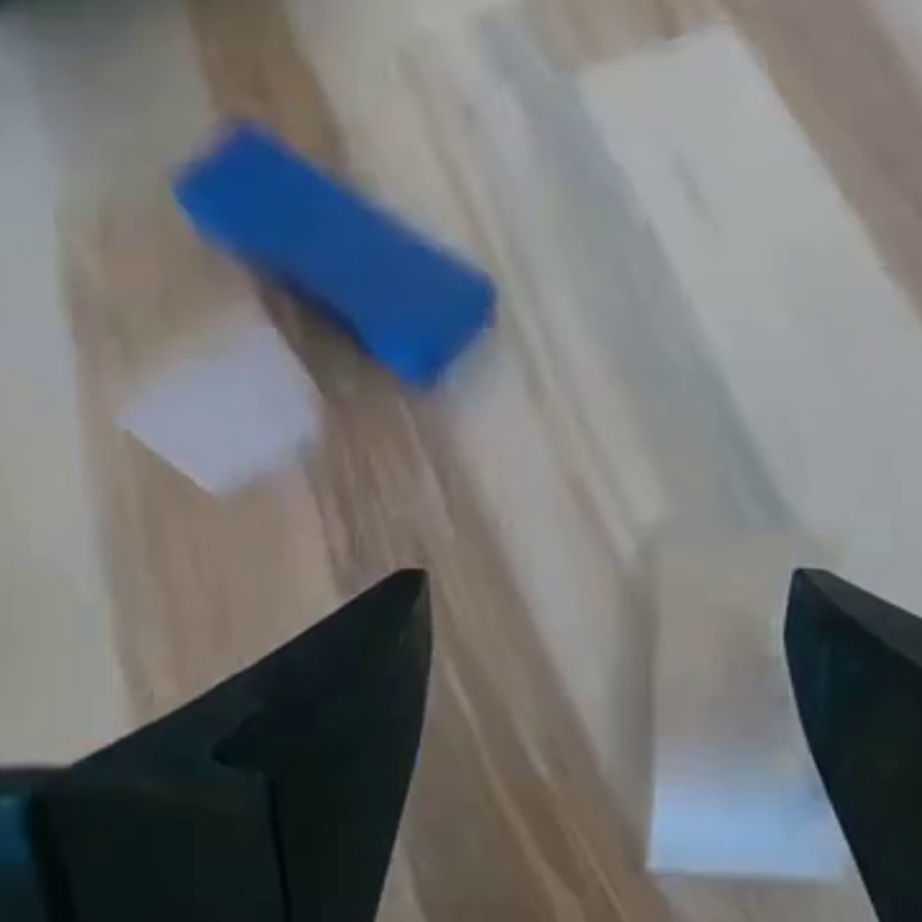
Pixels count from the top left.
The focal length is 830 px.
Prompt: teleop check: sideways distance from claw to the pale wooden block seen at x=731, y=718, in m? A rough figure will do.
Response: Something like 0.03 m right.

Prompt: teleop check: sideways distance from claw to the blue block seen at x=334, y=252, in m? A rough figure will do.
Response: Something like 0.05 m left.

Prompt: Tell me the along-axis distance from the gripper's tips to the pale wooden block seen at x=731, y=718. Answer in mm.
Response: 37 mm in the pointing direction.

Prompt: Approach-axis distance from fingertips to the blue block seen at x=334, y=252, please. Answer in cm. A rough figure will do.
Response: Something like 10 cm.

